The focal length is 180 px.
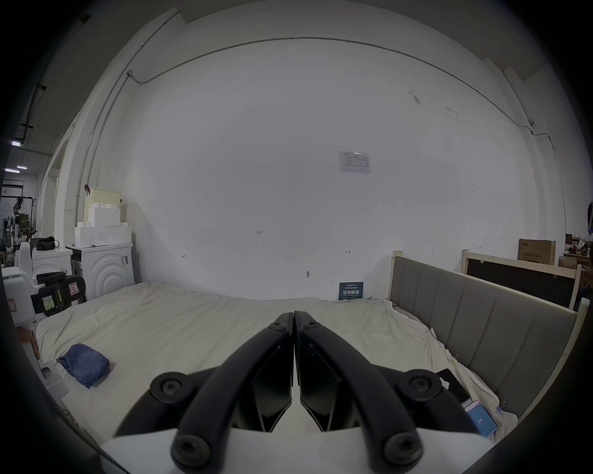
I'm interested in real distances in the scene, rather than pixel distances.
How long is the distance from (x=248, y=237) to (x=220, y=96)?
135.6 cm

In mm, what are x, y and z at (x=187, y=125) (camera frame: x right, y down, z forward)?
(-1011, -1038, 1195)

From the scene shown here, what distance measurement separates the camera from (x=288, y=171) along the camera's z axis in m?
1.171

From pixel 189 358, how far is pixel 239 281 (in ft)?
2.482

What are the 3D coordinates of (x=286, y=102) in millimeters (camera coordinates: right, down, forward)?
(-84, -1091, 1151)

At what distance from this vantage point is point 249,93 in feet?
3.818

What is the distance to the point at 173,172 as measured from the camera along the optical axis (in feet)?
3.979

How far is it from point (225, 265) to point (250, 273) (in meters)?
0.203

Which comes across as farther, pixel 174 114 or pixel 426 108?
pixel 174 114

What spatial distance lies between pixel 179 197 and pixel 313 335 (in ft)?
5.068

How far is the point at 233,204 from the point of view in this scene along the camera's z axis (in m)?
1.197

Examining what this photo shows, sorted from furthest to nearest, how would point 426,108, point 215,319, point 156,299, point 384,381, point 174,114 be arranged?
point 174,114
point 426,108
point 156,299
point 215,319
point 384,381

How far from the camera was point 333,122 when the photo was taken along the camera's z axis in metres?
1.139

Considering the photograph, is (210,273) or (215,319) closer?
(215,319)

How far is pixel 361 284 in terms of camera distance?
117.0 centimetres

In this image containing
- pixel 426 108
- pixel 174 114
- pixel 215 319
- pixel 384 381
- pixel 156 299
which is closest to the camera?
pixel 384 381

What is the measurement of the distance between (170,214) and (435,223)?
218.5 cm

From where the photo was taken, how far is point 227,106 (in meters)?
1.175

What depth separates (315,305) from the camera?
1.035 m

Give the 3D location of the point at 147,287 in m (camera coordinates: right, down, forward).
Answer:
(-1.188, 0.398, 1.028)

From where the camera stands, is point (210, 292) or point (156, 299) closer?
point (156, 299)

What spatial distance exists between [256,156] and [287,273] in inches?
34.49

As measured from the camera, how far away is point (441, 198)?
111.1cm
